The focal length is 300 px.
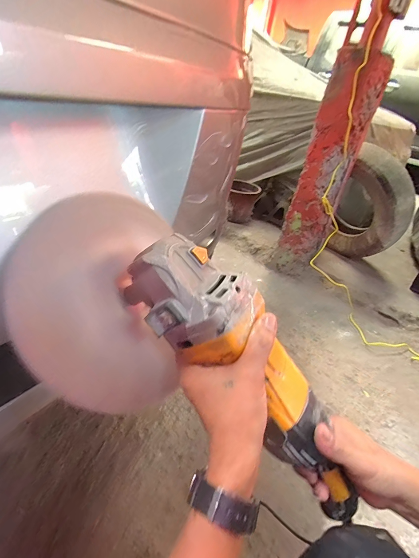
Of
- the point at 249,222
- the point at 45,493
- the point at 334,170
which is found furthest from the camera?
the point at 249,222

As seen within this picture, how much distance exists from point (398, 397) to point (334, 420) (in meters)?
0.851

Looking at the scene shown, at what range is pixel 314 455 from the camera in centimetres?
31.1

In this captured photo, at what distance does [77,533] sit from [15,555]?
10.6 cm

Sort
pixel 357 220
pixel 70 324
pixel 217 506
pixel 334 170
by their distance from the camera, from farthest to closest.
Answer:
pixel 357 220, pixel 334 170, pixel 70 324, pixel 217 506

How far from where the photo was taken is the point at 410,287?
146.2 cm

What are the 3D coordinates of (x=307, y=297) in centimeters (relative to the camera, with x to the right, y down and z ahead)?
(45.0, 8.7, 137.6)

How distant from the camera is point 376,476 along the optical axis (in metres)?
0.298

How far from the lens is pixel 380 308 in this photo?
1319 millimetres

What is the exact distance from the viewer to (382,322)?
1.296 metres

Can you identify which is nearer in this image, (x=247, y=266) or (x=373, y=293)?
(x=373, y=293)

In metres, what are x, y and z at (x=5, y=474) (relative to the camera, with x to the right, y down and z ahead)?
(-0.467, 0.448, 0.684)

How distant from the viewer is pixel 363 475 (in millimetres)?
298

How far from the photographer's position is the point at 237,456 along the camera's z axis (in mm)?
250

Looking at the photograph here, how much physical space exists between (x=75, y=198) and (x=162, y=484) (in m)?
0.687

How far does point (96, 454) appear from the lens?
2.460 ft

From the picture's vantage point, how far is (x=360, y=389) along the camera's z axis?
40.22 inches

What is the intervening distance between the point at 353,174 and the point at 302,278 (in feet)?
1.716

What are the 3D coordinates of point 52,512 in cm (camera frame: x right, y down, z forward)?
(-33.5, 49.7, 63.7)

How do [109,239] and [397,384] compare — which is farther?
[397,384]

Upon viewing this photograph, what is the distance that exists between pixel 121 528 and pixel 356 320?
3.672 ft

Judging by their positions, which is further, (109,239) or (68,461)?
(68,461)

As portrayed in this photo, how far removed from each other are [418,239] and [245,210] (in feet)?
3.470
